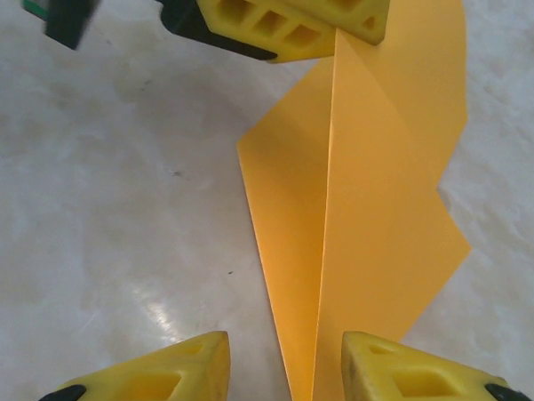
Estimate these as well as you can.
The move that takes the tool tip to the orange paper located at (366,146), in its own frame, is 26 mm to the right, 44 mm up and 44 mm forward.
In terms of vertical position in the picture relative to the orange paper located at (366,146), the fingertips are further down.
